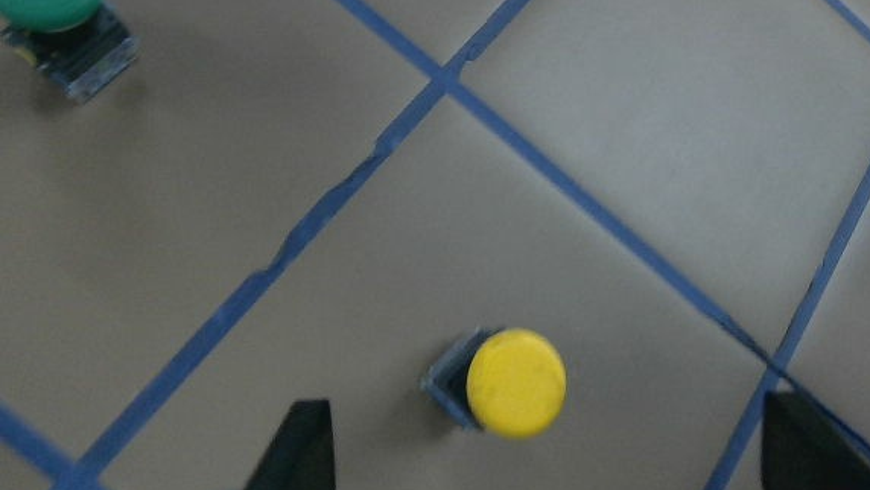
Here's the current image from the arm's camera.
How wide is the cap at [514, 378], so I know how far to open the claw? About 3.7 centimeters across.
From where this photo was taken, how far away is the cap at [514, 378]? Roughly 26.5 centimeters from the viewpoint.
